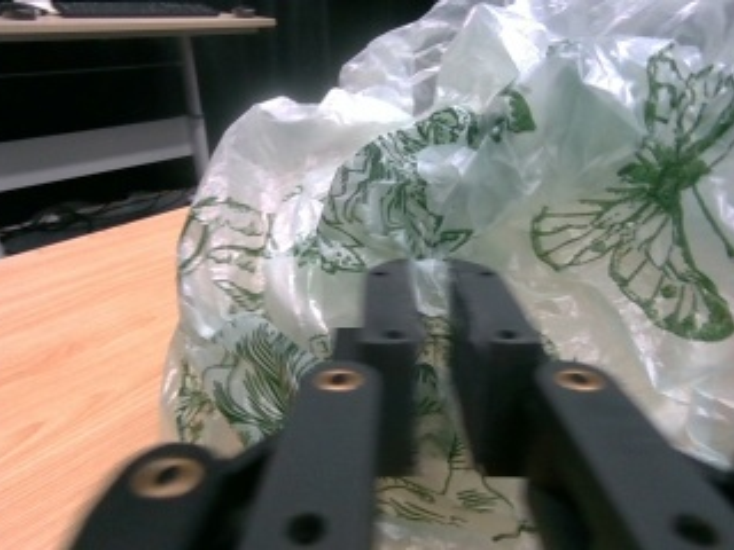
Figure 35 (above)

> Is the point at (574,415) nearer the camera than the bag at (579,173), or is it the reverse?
point at (574,415)
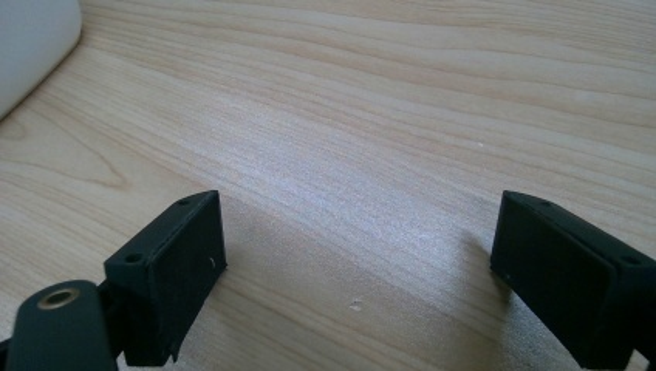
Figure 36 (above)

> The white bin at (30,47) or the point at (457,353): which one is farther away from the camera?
white bin at (30,47)
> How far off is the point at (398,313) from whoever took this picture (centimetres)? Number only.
9.7
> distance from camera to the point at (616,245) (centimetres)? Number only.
6.1
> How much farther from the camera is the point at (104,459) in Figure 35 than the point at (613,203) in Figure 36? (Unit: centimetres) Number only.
16.7
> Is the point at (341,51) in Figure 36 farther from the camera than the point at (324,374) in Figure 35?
yes
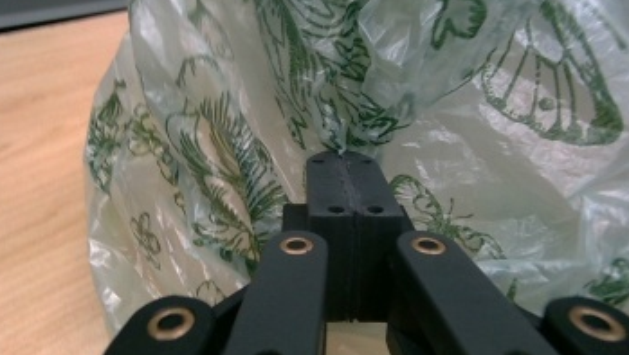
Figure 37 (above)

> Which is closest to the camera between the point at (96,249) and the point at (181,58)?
point at (181,58)
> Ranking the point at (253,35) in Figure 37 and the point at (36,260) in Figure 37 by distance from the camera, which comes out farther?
point at (36,260) in Figure 37
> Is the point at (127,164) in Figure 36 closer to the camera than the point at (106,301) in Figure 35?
yes
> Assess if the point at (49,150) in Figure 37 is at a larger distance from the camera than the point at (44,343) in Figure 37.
yes
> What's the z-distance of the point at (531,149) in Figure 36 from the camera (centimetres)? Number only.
12.3
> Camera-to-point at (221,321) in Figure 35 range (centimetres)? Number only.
12.9
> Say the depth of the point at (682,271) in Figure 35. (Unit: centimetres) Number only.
12.1
